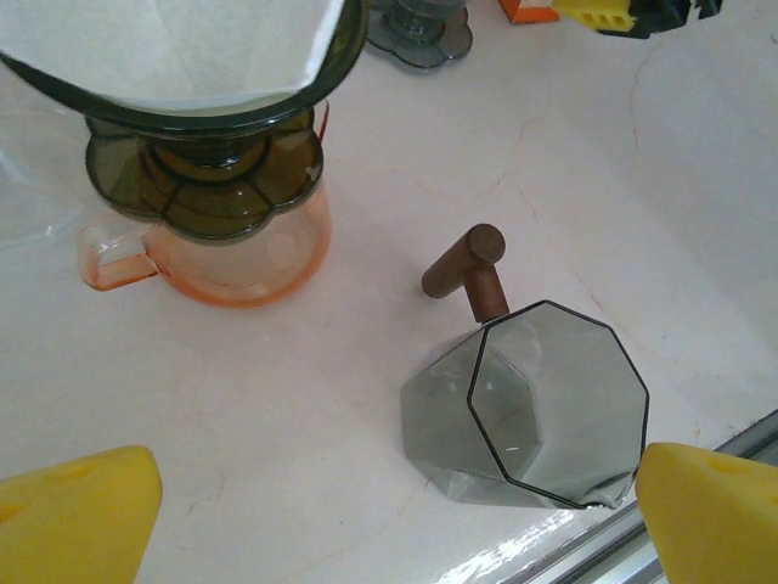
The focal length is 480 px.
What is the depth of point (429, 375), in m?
0.245
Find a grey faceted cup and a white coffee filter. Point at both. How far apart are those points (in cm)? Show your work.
Grey faceted cup: at (541, 408), depth ~ 29.1 cm
White coffee filter: at (172, 50), depth ~ 17.0 cm
Offset across the image ~ 23.2 cm
Depth offset = 29.1 - 17.0 = 12.1 cm
Distance = sqrt(offset across the image**2 + depth offset**2) = sqrt(23.2**2 + 12.1**2) = 26.2 cm
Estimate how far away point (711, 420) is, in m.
0.321
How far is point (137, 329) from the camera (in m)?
0.253
